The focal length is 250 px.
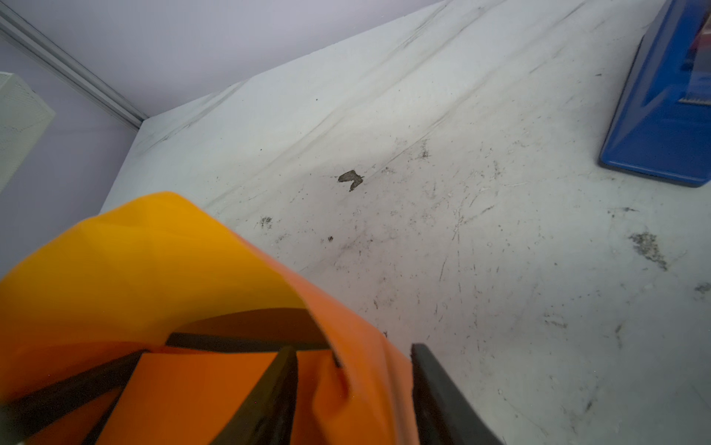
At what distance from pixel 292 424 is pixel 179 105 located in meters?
0.69

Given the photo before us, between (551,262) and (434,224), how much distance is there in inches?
3.71

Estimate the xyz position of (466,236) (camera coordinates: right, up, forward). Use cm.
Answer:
(10.5, -1.8, 22.9)

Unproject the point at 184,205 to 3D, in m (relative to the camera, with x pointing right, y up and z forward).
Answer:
(-0.060, 0.003, 0.089)

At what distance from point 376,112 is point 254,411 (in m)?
0.33

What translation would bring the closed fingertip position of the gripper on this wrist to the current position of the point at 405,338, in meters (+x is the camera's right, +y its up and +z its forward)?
(0.047, -0.047, 0.118)

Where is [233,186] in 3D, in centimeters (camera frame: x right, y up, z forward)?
(-17.5, 4.0, 37.3)

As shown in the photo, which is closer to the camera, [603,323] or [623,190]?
[603,323]

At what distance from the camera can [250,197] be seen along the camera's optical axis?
350mm

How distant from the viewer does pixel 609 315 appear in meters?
0.17

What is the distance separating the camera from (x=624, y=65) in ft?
0.79

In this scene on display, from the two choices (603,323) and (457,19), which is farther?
(457,19)

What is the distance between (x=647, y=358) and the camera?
0.524 feet

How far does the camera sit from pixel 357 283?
0.25 meters

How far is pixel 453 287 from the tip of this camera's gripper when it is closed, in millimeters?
150

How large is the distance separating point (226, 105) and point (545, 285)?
543mm

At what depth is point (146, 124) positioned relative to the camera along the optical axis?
57.2 centimetres

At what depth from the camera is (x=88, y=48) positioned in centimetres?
47.8

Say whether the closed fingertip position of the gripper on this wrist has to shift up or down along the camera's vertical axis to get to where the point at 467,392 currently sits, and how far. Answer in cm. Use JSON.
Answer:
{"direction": "down", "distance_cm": 7.1}

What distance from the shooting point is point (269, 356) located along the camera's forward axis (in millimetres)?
114

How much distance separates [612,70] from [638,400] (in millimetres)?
267

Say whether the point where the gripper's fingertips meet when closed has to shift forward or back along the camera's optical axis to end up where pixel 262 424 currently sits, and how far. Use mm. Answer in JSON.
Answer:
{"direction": "back", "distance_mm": 30}

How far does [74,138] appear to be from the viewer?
1.637ft

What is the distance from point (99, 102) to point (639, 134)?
85.3cm

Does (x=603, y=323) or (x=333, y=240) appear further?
(x=333, y=240)

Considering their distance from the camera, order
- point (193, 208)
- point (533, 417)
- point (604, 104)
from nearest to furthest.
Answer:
point (193, 208)
point (533, 417)
point (604, 104)

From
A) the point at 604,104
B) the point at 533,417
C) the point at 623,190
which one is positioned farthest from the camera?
the point at 604,104
